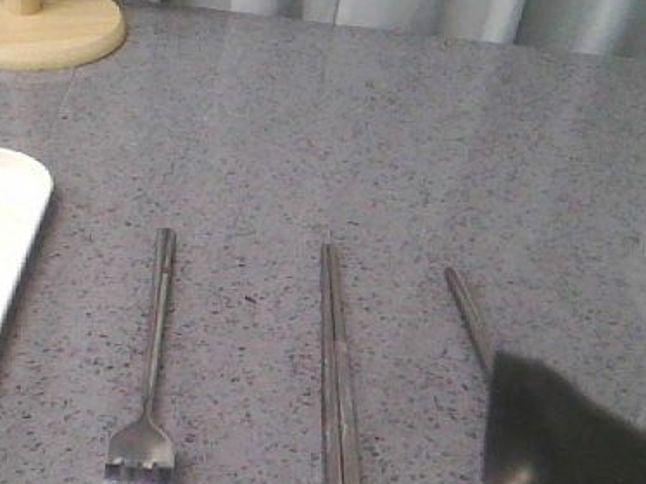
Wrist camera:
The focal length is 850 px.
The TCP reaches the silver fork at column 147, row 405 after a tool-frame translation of 26 mm to the left, 115 mm down and 184 mm forward.
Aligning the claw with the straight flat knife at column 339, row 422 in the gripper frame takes 49 mm to the right and 125 mm down.
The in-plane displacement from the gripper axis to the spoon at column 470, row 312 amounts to 120 mm to the right and 114 mm down.
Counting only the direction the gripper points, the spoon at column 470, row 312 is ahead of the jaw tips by 260 mm.
